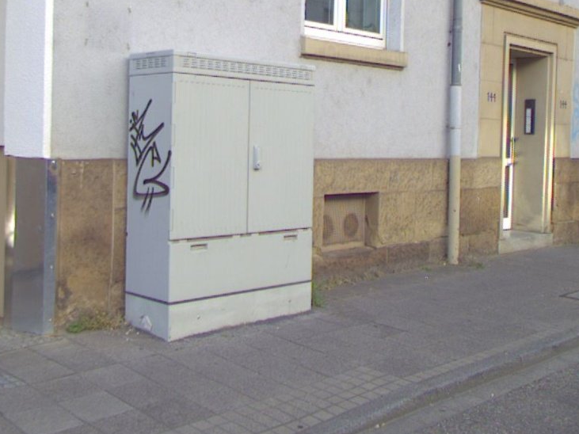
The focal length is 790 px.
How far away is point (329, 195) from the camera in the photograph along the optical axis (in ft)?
24.0

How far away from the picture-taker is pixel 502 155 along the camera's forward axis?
9212 mm

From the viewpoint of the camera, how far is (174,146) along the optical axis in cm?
501

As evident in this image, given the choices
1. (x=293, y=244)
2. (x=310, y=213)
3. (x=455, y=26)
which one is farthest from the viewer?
(x=455, y=26)

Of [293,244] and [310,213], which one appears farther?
[310,213]

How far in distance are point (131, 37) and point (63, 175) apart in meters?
1.06

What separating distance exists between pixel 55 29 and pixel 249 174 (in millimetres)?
1641

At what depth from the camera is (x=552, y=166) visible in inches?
404

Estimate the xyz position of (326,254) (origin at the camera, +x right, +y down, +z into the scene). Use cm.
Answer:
(33, 32, 711)

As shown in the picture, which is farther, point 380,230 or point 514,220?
point 514,220

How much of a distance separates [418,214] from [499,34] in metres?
2.44

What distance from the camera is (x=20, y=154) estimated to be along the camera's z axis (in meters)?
5.06

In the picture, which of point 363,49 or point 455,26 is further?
point 455,26

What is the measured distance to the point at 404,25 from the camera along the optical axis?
7.68 meters

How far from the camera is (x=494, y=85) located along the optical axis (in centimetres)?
901

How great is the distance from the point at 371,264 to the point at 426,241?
0.95 m

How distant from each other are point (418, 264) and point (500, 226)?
1.78 metres

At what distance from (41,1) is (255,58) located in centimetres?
190

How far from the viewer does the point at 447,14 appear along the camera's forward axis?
8228 mm

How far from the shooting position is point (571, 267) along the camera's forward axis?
852 centimetres

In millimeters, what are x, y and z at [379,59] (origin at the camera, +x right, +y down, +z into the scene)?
(847, -1428, 7382)

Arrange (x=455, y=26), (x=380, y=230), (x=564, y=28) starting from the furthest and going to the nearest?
(x=564, y=28) > (x=455, y=26) > (x=380, y=230)

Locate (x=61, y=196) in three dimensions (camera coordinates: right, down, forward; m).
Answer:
(-1.47, -0.12, 4.98)
